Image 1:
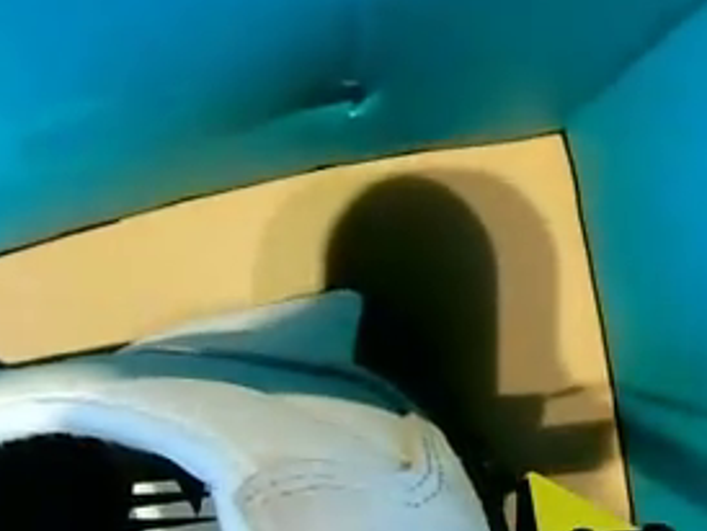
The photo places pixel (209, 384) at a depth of 8.1 centimetres.
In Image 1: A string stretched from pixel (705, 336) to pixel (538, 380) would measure 6.2 centimetres.
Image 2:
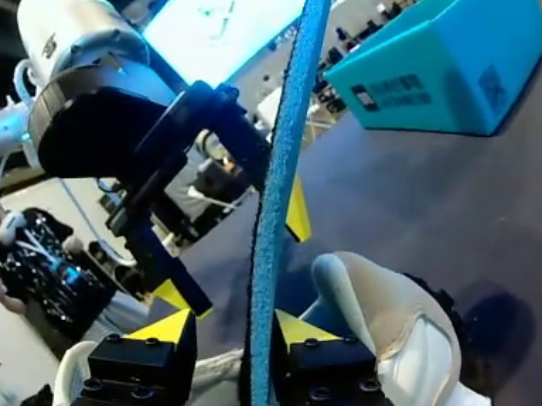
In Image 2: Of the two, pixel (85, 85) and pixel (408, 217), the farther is pixel (408, 217).
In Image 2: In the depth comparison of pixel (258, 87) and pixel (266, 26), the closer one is pixel (266, 26).
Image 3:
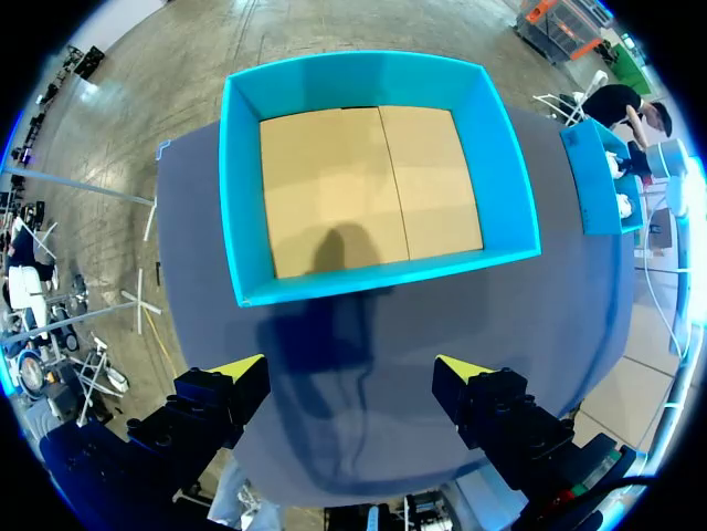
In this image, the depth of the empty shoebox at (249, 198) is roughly 27.4 centimetres.
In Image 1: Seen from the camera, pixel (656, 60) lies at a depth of 10.1 centimetres.
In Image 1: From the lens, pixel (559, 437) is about 15.6 centimetres away.
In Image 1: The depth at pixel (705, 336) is 10.3 centimetres.
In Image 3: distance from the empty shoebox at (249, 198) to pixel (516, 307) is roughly 51.2 centimetres
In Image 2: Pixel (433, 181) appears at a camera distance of 29.9 centimetres.
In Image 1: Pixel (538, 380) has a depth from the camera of 15.8 centimetres.
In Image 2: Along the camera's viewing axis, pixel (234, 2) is 138.5 centimetres out.
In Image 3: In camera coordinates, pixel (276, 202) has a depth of 34.3 centimetres.
